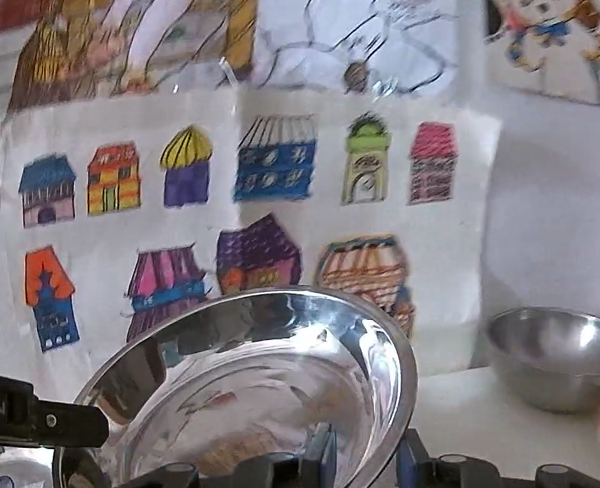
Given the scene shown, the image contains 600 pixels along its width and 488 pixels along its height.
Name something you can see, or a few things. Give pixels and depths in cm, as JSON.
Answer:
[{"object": "steel bowl", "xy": [563, 358], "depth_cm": 32.3}, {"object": "white bench", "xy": [460, 411], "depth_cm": 30.5}]

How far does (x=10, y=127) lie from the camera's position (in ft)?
0.94

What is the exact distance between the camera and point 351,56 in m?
0.32

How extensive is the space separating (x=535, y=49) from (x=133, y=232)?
0.34 meters

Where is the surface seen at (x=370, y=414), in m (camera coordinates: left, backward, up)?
(-0.025, -0.162, -0.063)

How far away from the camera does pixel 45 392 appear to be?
0.33 m

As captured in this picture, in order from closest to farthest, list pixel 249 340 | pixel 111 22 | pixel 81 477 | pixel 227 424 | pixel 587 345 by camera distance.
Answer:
pixel 81 477
pixel 227 424
pixel 249 340
pixel 111 22
pixel 587 345

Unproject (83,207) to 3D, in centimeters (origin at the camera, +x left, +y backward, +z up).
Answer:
(15.5, -30.8, 3.1)

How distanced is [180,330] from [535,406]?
0.833 feet

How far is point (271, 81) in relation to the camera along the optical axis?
1.024ft

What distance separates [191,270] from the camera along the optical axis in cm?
32.6

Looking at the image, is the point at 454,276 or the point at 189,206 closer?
the point at 189,206

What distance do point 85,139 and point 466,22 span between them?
291 millimetres

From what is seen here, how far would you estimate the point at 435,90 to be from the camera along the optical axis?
327 millimetres

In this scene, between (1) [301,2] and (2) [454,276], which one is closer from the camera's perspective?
(1) [301,2]

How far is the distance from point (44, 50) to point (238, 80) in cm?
15.0

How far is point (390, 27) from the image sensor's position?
0.31m

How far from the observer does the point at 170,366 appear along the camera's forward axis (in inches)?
8.39
